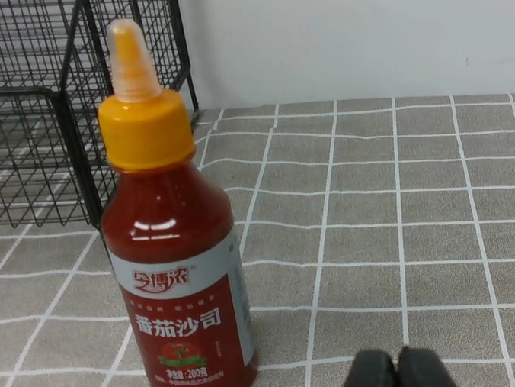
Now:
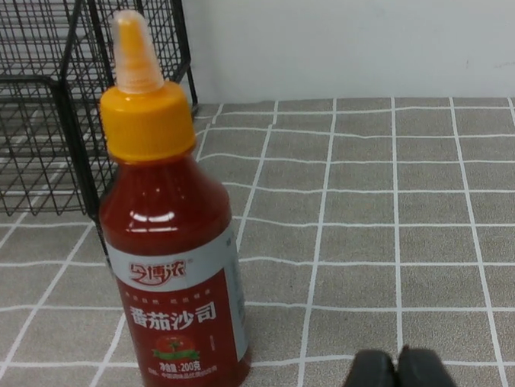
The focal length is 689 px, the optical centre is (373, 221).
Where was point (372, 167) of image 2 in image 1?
[374, 167]
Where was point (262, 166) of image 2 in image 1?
[264, 169]
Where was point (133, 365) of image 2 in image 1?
[140, 372]
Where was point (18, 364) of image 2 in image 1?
[26, 372]
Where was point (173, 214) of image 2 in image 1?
[174, 221]
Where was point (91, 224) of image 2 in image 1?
[95, 233]
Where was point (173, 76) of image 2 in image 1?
[173, 83]
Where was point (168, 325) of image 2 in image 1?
[174, 332]
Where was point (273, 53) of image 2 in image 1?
[271, 56]
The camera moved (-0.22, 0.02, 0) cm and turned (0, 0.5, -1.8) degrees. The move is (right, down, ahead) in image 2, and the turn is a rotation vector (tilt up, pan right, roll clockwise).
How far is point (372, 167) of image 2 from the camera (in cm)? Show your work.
Match in image 1: (374, 167)
Lens distortion: small
Corrected for the turn = (374, 167) rotated by (0, -0.5, 1.8) degrees = (370, 167)
Parallax in x = 370 − 372 = -2 px, too small to triangulate
Depth ≈ 50.5 cm
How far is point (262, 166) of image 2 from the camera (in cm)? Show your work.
Match in image 1: (264, 169)
Lens distortion: small
Corrected for the turn = (264, 169) rotated by (0, -0.5, 1.8) degrees = (260, 165)
Parallax in x = 260 − 262 = -2 px, too small to triangulate
Depth ≈ 50.5 cm
